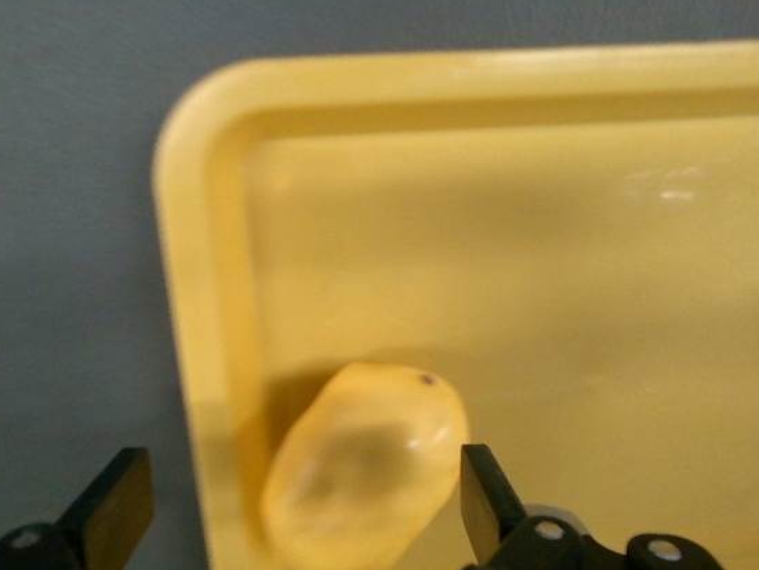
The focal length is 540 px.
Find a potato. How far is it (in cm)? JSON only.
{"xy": [366, 465], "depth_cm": 17.8}
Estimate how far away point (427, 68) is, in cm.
16.7
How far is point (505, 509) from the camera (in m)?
0.12
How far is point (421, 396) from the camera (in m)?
0.18
